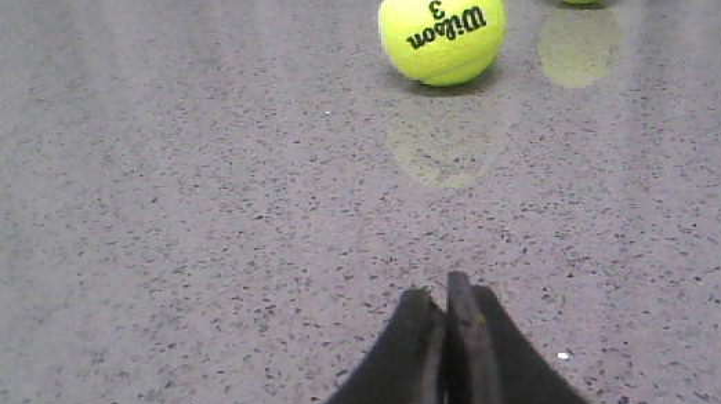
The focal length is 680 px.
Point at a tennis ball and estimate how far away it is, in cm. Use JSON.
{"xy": [439, 15], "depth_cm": 34.3}
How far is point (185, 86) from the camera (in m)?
0.392
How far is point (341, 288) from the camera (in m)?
0.225
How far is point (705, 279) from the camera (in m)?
0.223
